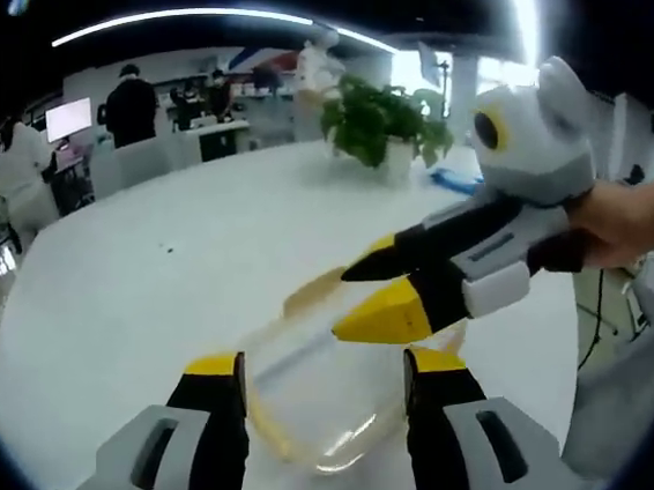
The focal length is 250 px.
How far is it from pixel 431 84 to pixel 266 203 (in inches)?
67.78

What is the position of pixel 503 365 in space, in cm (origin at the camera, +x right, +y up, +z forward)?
(18.4, -12.7, 18.4)

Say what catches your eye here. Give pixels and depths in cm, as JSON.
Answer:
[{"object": "white table", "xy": [156, 296], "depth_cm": 26.3}]

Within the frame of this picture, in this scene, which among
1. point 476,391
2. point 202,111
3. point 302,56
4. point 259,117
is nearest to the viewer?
point 476,391

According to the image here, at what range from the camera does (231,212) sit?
473 mm

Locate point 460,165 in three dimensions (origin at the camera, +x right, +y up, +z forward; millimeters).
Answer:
(572, 334, 898)

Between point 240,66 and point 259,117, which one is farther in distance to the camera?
point 240,66

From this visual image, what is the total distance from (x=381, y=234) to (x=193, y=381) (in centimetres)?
36.7

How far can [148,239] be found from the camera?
1.246 feet

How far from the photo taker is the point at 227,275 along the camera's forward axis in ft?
1.009

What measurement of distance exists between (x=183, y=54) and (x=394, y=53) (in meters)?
3.695

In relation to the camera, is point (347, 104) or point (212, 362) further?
point (347, 104)

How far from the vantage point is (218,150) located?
91.55 inches

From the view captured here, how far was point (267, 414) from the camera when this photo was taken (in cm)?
16.2

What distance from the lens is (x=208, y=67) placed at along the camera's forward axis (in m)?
2.714

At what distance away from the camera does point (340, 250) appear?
364 mm

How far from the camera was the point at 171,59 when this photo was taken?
90.77 inches
